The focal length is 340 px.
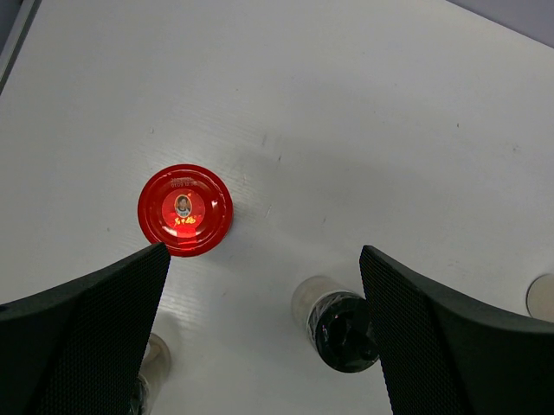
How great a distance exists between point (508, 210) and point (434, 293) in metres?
0.402

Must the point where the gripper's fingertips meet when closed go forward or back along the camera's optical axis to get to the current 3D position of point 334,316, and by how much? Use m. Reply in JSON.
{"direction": "forward", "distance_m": 0.119}

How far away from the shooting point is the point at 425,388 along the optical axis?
0.085 meters

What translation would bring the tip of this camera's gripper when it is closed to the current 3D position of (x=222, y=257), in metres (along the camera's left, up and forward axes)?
(0.052, -0.034, 0.218)

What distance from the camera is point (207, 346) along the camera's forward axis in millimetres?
361

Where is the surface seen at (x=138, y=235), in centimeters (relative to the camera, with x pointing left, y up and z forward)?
(14.6, -2.8, 35.8)

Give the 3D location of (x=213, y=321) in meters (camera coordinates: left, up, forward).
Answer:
(0.067, -0.120, 0.363)

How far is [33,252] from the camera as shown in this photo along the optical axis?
34.6 centimetres

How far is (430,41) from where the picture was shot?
1.342ft

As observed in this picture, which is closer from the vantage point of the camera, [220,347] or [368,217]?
[220,347]

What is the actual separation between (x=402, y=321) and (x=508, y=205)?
399 mm

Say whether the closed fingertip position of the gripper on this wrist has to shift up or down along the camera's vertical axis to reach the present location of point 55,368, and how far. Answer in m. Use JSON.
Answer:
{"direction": "down", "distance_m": 0.019}

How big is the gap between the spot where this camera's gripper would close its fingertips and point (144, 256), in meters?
0.049

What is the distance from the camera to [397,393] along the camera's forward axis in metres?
0.104

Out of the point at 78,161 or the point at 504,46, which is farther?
the point at 504,46

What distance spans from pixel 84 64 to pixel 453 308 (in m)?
0.418

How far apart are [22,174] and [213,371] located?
0.947ft

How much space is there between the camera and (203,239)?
0.781 feet

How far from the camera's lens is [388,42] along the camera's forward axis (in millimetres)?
403

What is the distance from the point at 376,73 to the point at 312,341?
1.013ft

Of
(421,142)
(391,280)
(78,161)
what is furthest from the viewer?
(421,142)

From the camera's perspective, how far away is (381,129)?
39.7 cm

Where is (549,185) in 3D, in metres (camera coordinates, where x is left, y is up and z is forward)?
(-0.342, 0.030, 0.418)

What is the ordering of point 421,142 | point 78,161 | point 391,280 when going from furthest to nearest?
1. point 421,142
2. point 78,161
3. point 391,280

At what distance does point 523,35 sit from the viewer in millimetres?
425

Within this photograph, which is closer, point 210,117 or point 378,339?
point 378,339

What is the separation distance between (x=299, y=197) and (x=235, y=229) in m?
0.080
